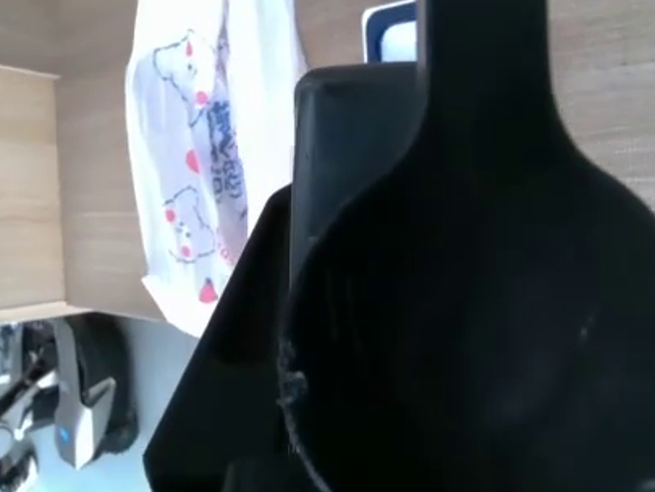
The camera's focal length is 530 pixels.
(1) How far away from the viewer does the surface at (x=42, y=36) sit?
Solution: 73.0 cm
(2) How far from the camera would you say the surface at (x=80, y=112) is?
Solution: 73.5 cm
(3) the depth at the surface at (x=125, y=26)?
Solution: 65.8 cm
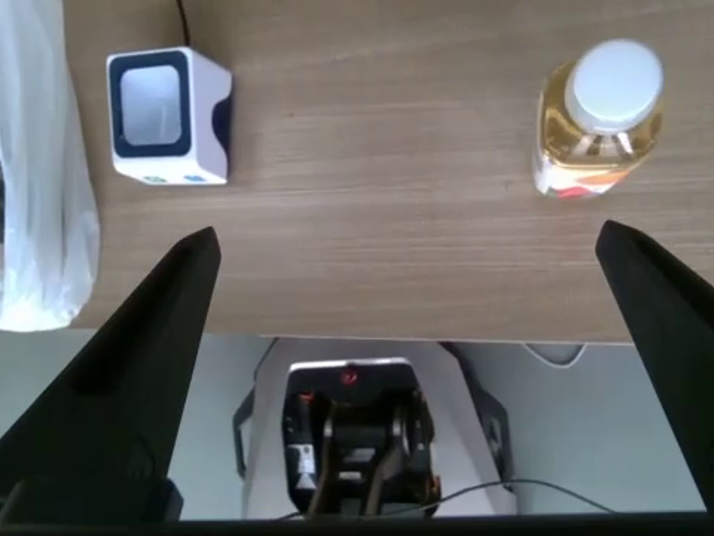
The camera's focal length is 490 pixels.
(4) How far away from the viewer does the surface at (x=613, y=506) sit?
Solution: 104.7 cm
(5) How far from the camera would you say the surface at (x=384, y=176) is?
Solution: 42.9 cm
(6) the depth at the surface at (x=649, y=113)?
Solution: 21.4 cm
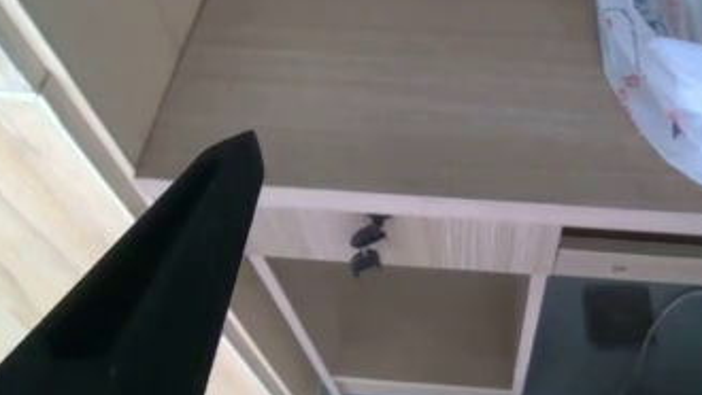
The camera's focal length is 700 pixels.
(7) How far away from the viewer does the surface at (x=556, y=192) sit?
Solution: 50.1 cm
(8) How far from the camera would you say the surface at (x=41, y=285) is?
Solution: 72.5 cm
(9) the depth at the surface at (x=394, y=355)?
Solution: 108.1 cm
